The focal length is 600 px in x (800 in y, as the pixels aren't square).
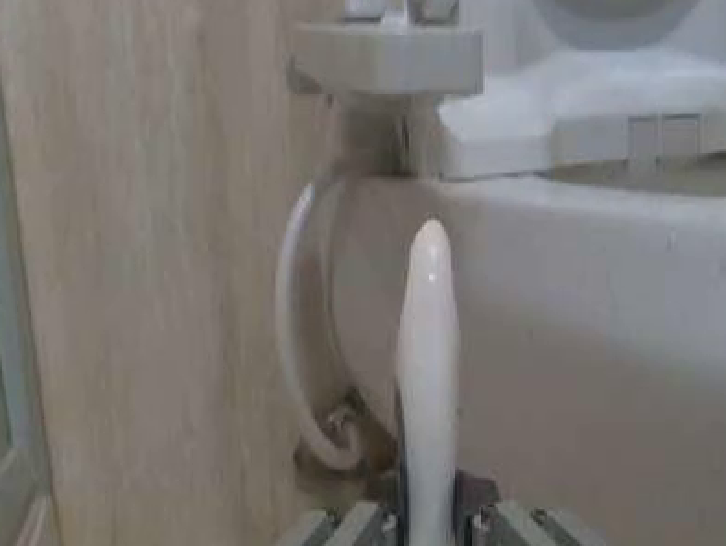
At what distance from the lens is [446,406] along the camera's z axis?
0.184 metres

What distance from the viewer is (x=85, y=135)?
28.25 inches

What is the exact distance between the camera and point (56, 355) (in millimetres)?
729

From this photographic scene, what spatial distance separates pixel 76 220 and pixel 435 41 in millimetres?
561

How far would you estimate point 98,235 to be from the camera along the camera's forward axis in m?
0.730

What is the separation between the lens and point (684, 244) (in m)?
0.266

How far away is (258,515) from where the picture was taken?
804 millimetres

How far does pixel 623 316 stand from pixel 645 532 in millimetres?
88

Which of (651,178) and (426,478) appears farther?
(651,178)

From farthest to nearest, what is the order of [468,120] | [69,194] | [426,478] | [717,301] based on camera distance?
[69,194]
[468,120]
[717,301]
[426,478]

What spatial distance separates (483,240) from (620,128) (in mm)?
210

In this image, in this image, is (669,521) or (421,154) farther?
(421,154)

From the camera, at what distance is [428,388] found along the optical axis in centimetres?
18.4

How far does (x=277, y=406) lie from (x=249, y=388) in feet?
0.138

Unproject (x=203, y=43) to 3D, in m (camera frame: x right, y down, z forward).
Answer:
(-0.192, -0.206, 0.740)

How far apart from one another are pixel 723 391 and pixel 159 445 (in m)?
0.672

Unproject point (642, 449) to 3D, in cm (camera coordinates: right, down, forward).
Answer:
(14.1, 6.7, 28.9)

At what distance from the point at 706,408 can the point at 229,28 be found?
2.099 ft

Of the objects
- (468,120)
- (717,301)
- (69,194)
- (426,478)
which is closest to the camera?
(426,478)

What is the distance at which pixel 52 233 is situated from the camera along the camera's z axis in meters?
0.718

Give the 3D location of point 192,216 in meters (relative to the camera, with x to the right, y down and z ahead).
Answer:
(-0.211, -0.051, 0.755)

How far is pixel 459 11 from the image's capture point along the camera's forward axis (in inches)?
19.21

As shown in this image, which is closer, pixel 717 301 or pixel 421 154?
pixel 717 301
